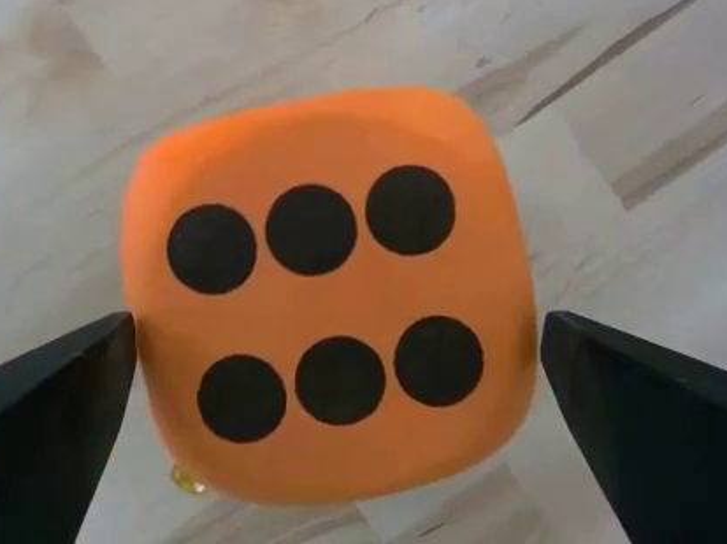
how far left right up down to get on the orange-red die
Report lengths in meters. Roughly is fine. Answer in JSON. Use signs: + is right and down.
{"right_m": 0.00, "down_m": -0.01}
